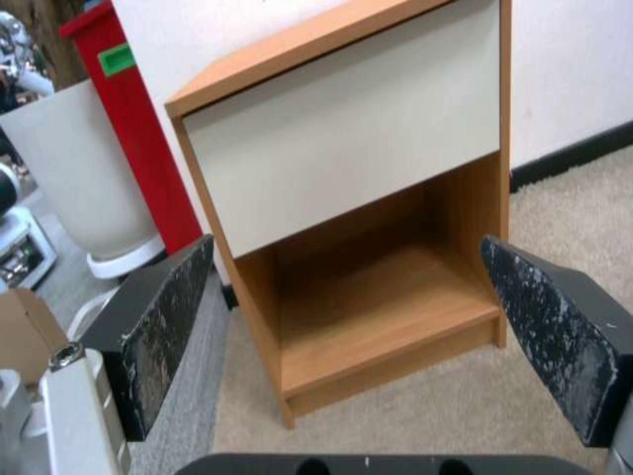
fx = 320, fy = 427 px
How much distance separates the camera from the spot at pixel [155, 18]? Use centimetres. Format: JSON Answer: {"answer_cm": 59.8}
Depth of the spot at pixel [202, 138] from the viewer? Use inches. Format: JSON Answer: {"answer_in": 14.1}
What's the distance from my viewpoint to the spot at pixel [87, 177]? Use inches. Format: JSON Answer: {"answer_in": 35.5}
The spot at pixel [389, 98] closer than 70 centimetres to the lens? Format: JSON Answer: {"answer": true}
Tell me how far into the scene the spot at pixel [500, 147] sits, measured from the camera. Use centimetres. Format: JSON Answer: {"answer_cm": 40.9}
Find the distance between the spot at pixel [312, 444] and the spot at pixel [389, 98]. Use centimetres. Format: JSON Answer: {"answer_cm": 41.7}
